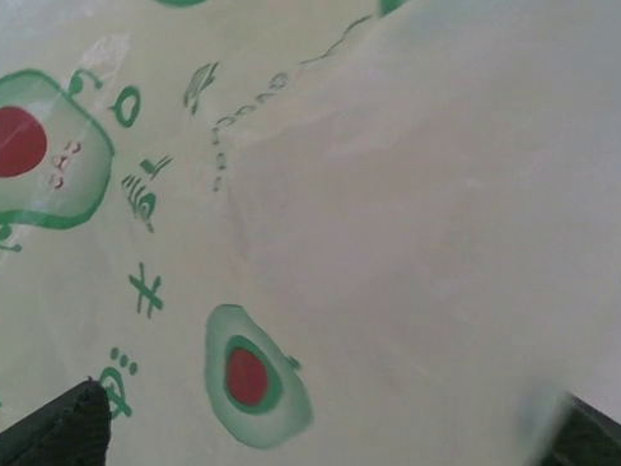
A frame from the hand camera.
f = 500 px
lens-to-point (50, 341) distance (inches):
8.1
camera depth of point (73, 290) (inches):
8.2
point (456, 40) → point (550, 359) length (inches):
4.5
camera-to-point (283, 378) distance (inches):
7.2
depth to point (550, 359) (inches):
6.1
